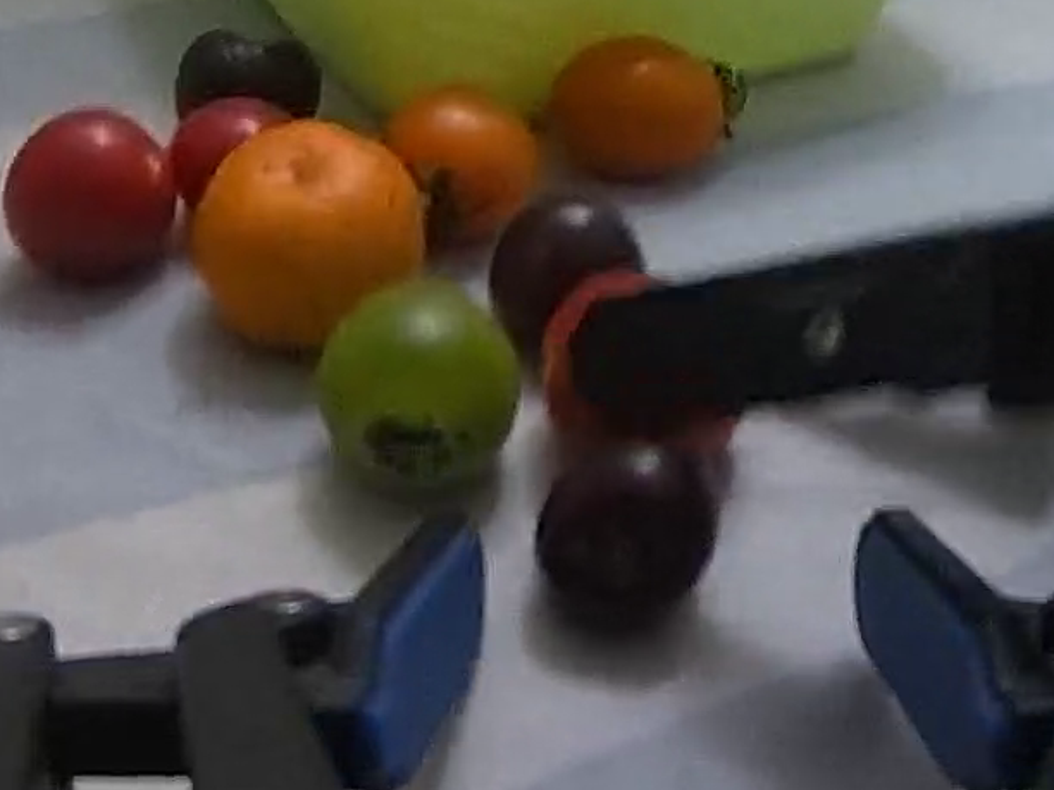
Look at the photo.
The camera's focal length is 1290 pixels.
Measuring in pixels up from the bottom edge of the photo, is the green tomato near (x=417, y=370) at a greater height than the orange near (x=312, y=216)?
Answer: no
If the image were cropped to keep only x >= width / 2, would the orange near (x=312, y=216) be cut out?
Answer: yes
